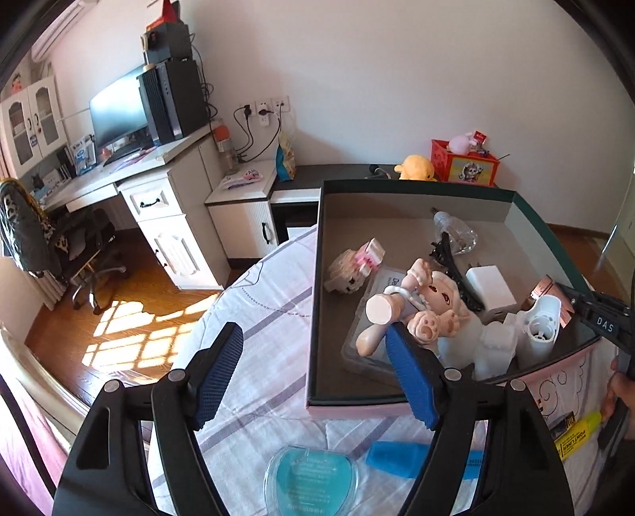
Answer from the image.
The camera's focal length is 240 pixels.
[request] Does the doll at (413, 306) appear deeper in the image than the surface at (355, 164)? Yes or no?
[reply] No.
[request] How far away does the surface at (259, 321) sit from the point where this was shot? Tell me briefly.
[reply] The surface at (259, 321) sits 21.0 cm from the camera.
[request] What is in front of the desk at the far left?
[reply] An office chair.
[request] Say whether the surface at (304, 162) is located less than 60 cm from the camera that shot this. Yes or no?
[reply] No.
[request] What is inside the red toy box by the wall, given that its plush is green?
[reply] The plush is pink, not green.
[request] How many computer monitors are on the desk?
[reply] There is one monitor.
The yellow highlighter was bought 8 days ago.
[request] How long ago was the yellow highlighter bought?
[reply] 8 days ago.
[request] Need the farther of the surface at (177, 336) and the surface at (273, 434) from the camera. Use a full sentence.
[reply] Of the surface at (177, 336) and the surface at (273, 434), the more distant from the viewpoint is the surface at (177, 336).
